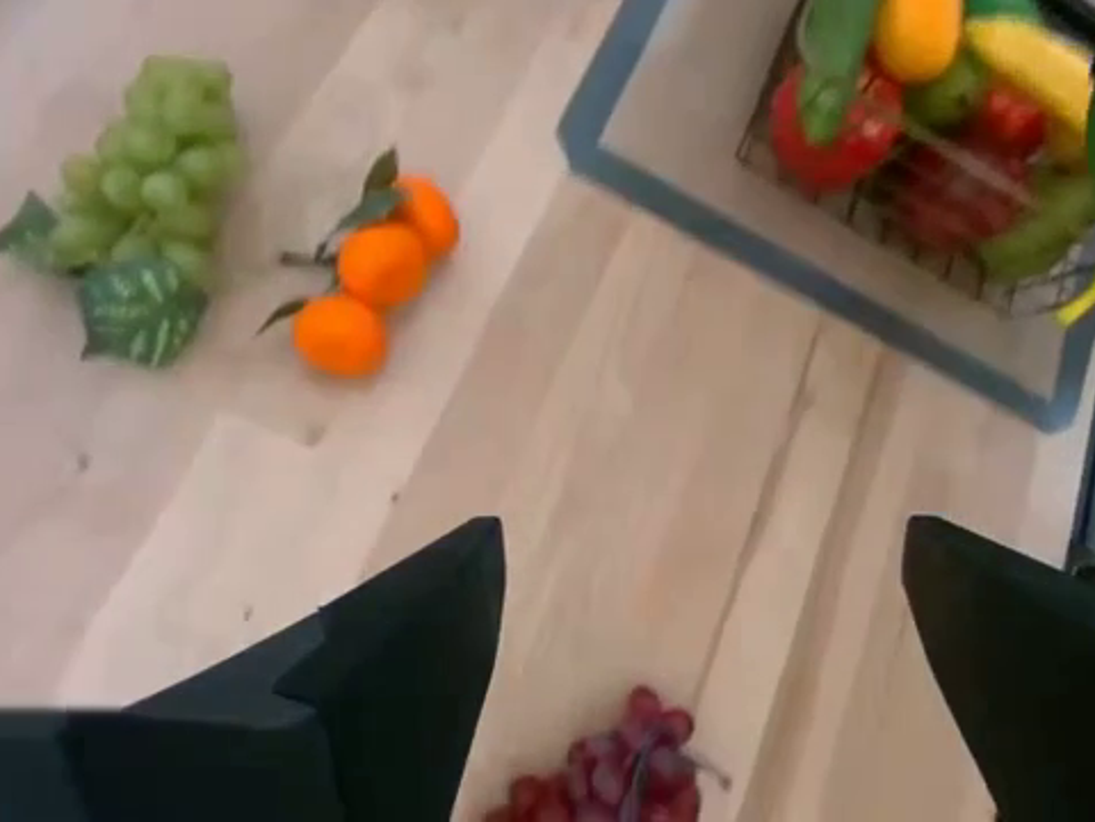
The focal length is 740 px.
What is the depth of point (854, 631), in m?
0.443
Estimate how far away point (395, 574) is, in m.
0.082
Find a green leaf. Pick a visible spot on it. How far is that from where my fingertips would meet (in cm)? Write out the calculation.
Where the fingertips would meet: at (706, 547), depth: about 11.0 cm
Green leaf: at (142, 304), depth: about 32.1 cm
Forward = object depth - fingertip depth = 32.1 - 11.0 = 21.1 cm
Right of the fingertips: about -22.7 cm
Down from the fingertips: about -6.9 cm
Total distance = sqrt(forward^2 + right^2 + down^2) = sqrt(21.1^2 + (-22.7)^2 + (-6.9)^2) = 31.8 cm
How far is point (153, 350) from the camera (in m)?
0.333
